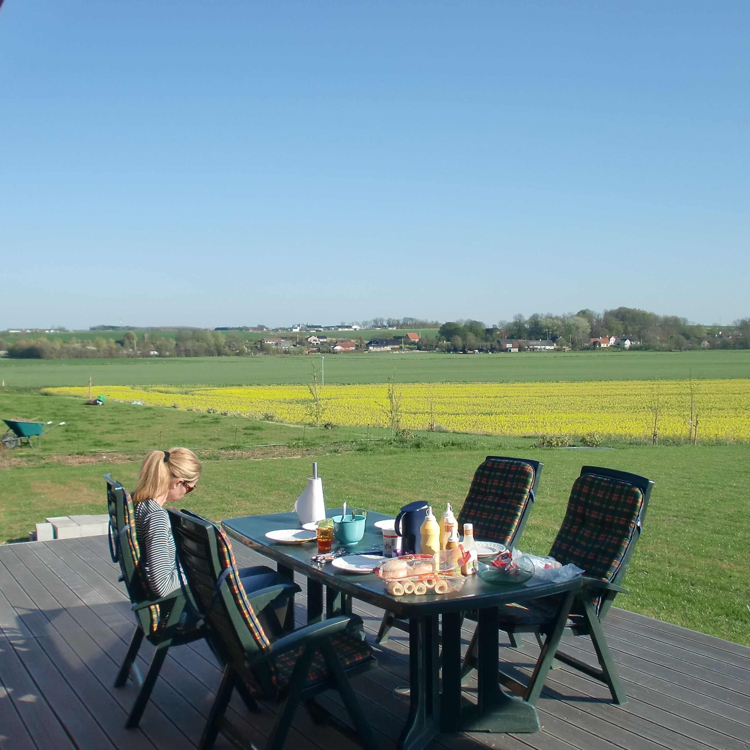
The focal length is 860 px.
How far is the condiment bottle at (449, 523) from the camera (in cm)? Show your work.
Edge pixels: (447, 503), (447, 547)
Real size ≈ 19.0 cm
Apparent size = 547 − 503 = 44 px
Distance = focal length × real size ÷ apparent size = 860 × 19.0 ÷ 44 = 371.4 cm
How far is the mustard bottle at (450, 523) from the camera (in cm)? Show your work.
Edge pixels: (448, 502), (447, 547)
Real size ≈ 19.2 cm
Apparent size = √((448 − 447)² + (547 − 502)²) = 45 px
Distance = focal length × real size ÷ apparent size = 860 × 19.2 ÷ 45 = 366.9 cm
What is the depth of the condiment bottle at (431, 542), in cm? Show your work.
Edge pixels: (430, 506), (436, 571)
Real size ≈ 27.3 cm
Apparent size = √((436 − 430)² + (571 − 506)²) = 65 px
Distance = focal length × real size ÷ apparent size = 860 × 27.3 ÷ 65 = 361.2 cm
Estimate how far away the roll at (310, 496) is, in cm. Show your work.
Edge pixels: (313, 463), (319, 520)
Real size ≈ 31.6 cm
Apparent size = √((319 − 313)² + (520 − 463)²) = 57 px
Distance = focal length × real size ÷ apparent size = 860 × 31.6 ÷ 57 = 476.8 cm
